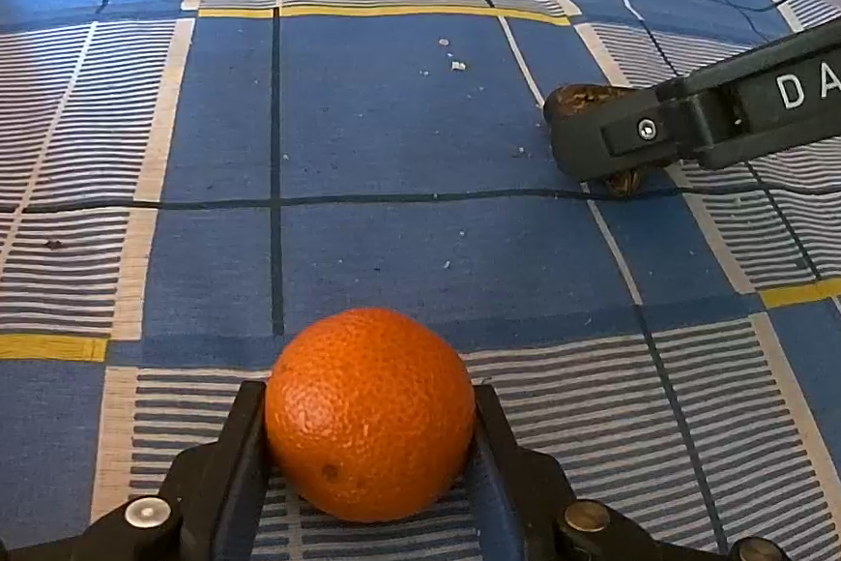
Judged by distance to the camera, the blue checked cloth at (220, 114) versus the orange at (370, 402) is farther.
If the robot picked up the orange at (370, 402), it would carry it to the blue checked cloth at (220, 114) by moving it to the left in the frame.
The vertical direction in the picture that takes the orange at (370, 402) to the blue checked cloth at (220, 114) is up.
